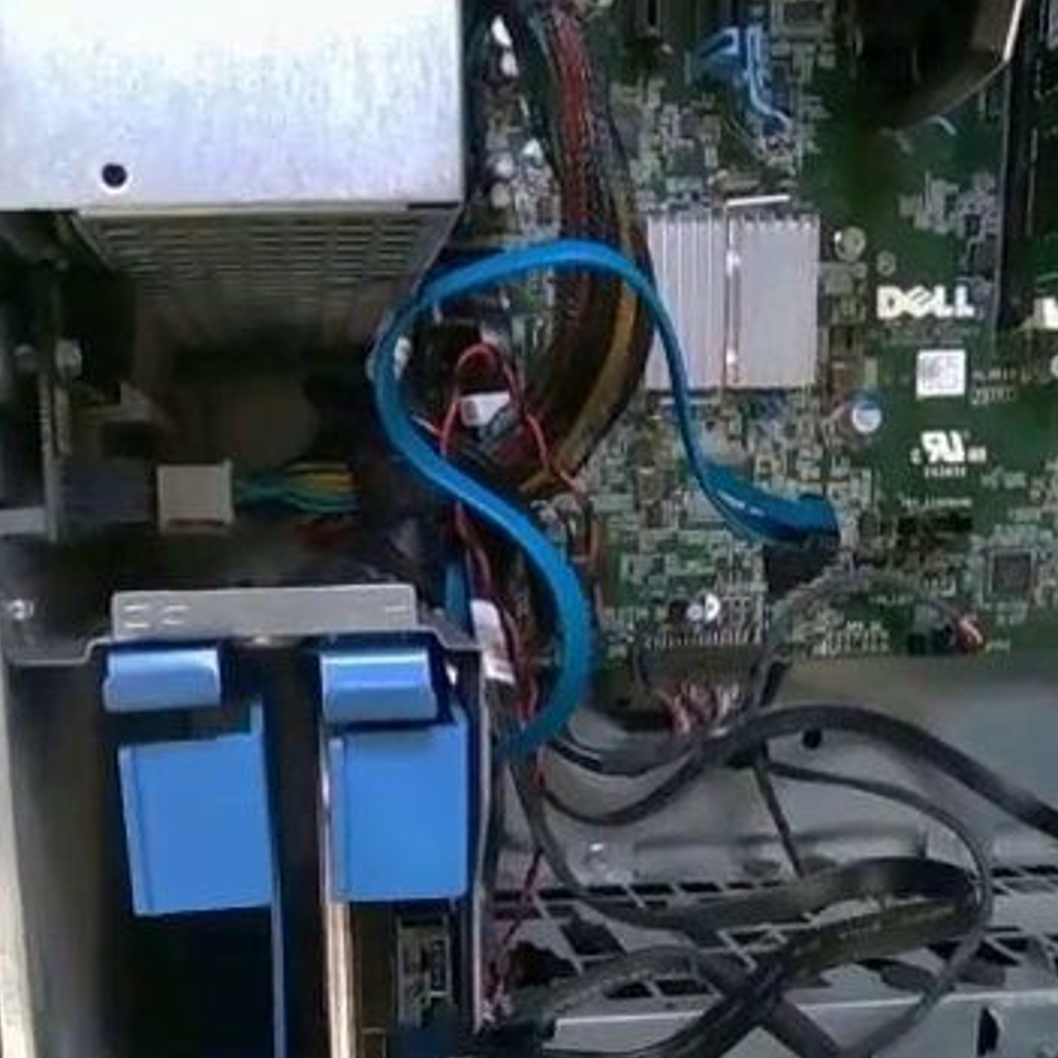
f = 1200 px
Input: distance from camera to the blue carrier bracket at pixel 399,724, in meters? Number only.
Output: 0.178
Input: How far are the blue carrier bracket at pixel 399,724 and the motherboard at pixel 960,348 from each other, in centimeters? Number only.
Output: 22.6
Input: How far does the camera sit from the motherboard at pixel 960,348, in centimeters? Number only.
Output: 31.3
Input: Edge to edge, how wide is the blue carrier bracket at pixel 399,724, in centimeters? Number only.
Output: 2.1
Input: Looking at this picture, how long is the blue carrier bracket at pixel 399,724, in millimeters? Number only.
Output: 39
